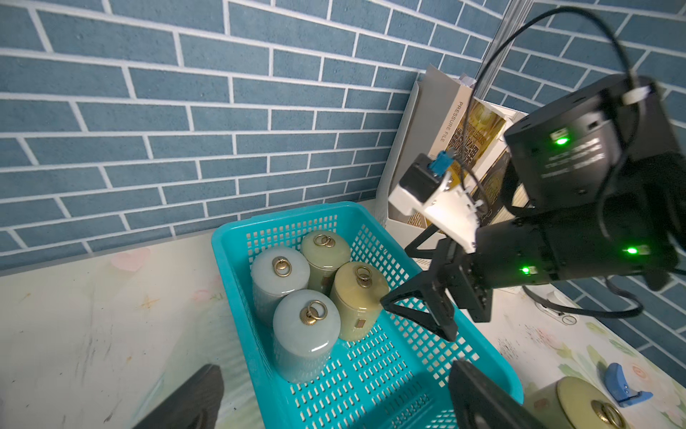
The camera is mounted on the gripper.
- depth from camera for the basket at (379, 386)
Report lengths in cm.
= 33.2
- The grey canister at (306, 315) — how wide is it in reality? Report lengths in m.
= 0.072
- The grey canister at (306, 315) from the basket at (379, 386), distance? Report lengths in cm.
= 15.6
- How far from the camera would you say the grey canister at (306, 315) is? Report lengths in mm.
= 278
